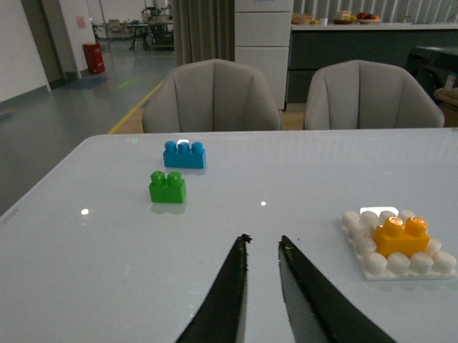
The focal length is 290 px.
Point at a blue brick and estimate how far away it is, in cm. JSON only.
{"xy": [182, 157], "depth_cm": 66.6}
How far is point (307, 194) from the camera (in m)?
0.579
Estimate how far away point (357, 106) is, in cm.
110.7
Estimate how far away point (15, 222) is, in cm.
51.2
